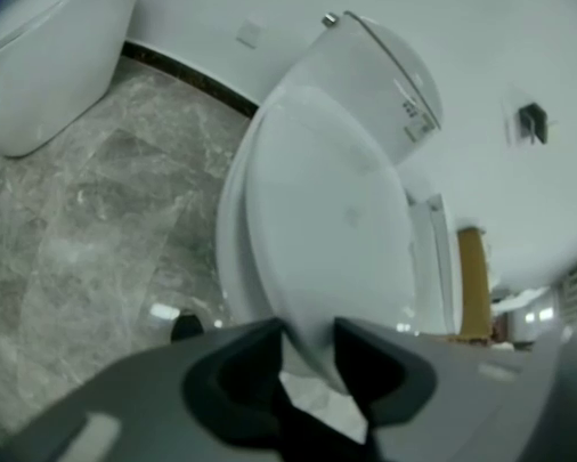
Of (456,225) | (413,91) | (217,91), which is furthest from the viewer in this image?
(456,225)

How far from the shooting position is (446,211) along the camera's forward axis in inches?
24.72

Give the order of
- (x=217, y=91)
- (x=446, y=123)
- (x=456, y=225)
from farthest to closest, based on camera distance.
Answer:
(x=456, y=225)
(x=217, y=91)
(x=446, y=123)

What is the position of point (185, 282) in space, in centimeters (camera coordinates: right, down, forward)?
(-31.1, 15.1, 46.8)

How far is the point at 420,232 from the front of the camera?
69.0 centimetres

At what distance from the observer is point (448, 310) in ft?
1.55

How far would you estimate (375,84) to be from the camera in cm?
28.7

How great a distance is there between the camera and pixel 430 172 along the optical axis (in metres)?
0.72

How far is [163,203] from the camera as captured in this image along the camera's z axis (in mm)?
490

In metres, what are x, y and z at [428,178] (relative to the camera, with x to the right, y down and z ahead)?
(0.764, -0.300, 0.752)

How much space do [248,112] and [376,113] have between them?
0.63m

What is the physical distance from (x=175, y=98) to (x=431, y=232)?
50.96 inches

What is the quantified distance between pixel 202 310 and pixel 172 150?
0.56 meters

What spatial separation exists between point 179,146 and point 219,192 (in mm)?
238

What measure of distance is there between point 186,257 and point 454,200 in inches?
55.67

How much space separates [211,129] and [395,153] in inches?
27.40

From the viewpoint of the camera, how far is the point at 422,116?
1.012 ft

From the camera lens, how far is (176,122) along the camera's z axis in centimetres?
56.4

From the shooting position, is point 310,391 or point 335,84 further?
point 310,391

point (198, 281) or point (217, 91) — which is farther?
point (217, 91)

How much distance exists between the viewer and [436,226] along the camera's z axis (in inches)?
24.41

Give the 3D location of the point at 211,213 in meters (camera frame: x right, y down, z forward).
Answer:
(-0.263, -0.059, 0.567)

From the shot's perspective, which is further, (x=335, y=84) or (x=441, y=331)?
(x=441, y=331)
